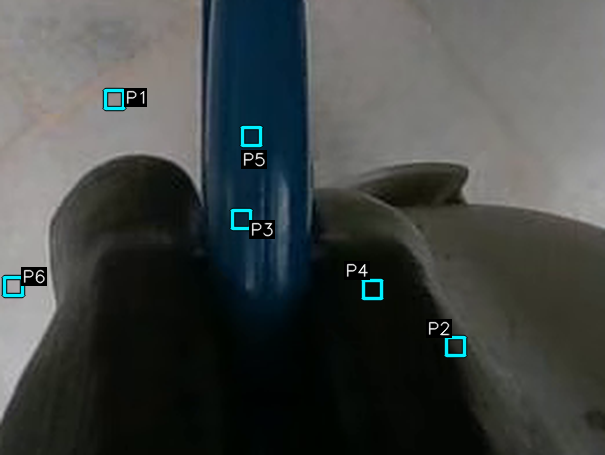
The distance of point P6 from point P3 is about 59.8 cm.
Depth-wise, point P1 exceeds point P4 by 54.9 cm.
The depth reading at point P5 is 7.4 cm.
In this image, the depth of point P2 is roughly 7.3 cm.
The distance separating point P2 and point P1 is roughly 57.7 cm.
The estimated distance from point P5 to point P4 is 1.5 cm.
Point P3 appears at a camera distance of 7.4 cm.
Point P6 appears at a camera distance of 63.8 cm.
